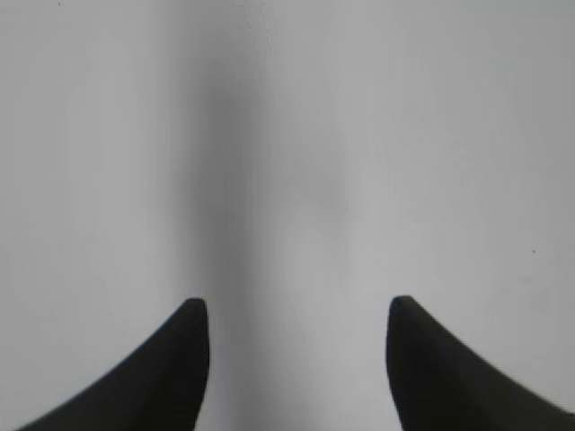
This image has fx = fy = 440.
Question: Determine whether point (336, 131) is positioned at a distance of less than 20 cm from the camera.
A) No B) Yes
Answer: A)

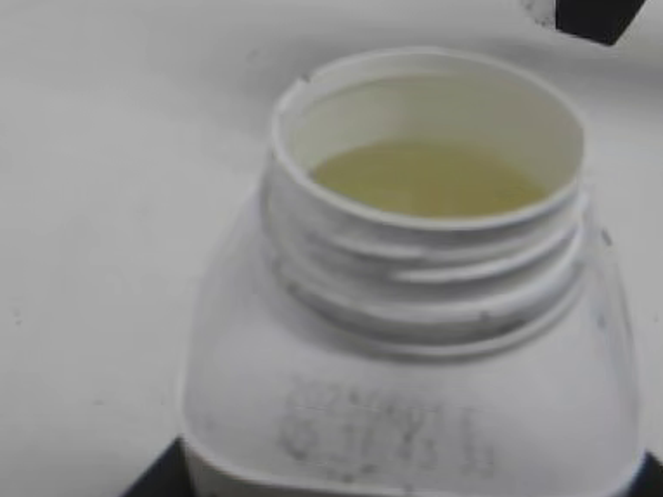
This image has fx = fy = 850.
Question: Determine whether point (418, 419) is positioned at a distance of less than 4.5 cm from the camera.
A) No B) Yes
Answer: A)

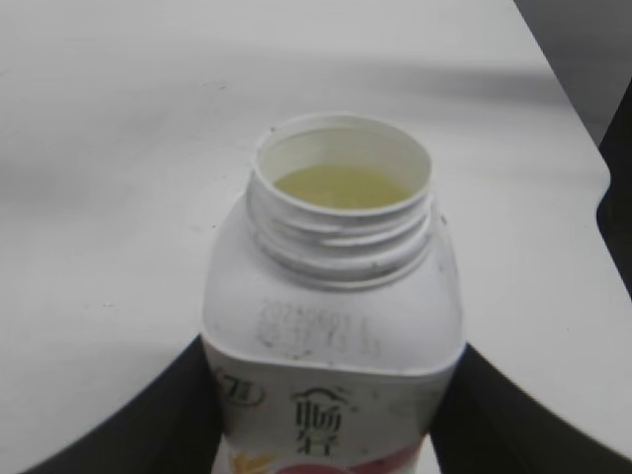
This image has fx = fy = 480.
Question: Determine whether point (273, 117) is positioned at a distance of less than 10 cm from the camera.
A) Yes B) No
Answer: B)

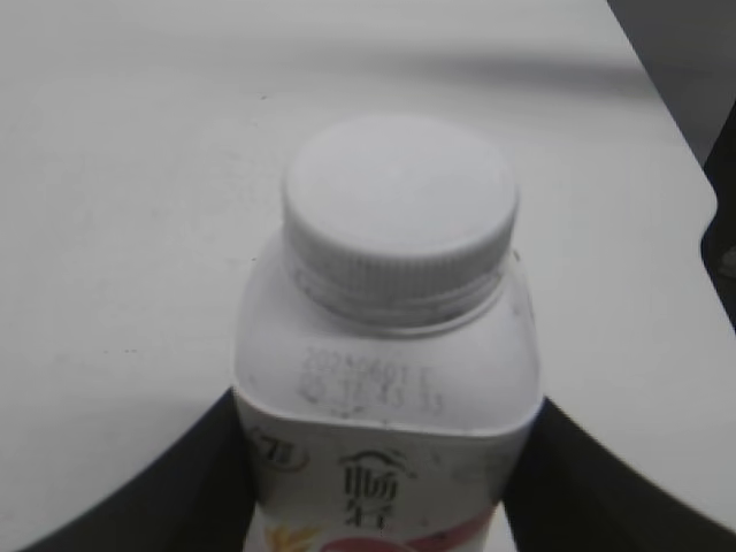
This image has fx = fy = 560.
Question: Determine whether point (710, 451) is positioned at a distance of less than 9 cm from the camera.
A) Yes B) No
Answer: B)

